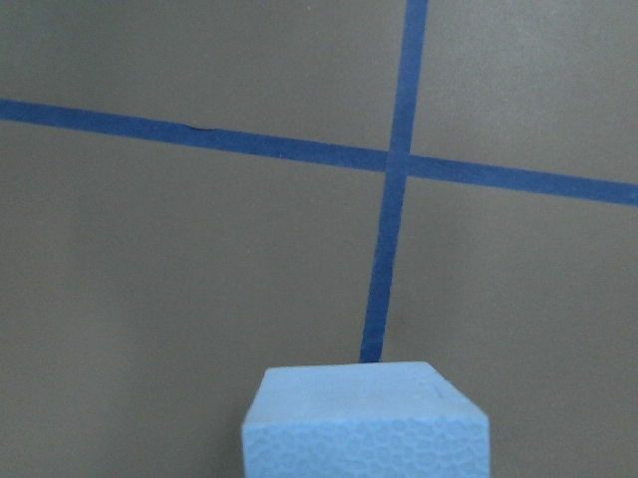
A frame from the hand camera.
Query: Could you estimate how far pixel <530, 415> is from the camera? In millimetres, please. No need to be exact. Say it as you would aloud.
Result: two hundred fifteen millimetres
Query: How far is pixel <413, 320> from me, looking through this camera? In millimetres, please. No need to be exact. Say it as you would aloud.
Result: two hundred nineteen millimetres
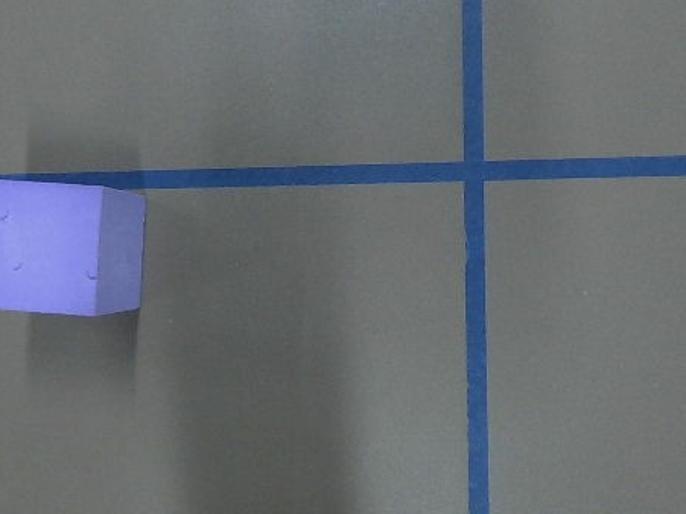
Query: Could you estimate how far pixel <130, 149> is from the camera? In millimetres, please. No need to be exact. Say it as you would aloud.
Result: three hundred seventy-six millimetres
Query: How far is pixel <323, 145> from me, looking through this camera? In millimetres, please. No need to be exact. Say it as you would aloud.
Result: three hundred seventy-one millimetres
